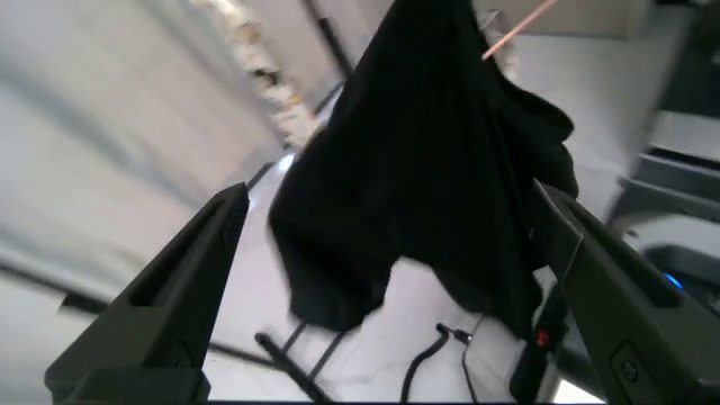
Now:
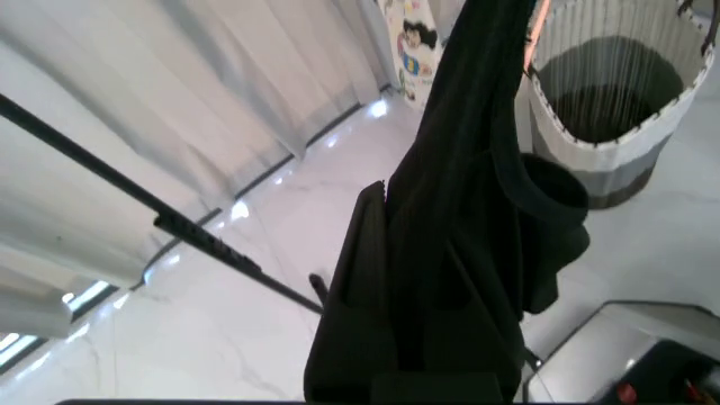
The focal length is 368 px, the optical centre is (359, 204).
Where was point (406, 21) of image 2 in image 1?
[252, 72]
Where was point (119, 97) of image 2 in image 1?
[13, 210]
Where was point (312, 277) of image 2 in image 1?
[257, 336]
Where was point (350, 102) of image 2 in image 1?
[259, 164]
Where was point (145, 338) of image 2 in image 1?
out of view
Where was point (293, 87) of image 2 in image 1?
[199, 162]
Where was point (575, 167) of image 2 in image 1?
hidden
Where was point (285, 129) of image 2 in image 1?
[201, 204]
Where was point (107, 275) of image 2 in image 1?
out of view
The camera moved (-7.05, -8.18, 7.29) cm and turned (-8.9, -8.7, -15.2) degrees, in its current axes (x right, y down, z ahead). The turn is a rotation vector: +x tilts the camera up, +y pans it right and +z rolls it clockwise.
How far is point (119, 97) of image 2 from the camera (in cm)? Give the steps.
Match in image 1: (13, 210)
Lens distortion: too large to triangulate
Estimated depth ≈ 120.8 cm
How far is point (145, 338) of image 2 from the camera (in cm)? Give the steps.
Match in image 1: out of view, so can't triangulate
Estimated depth ≈ 149.0 cm
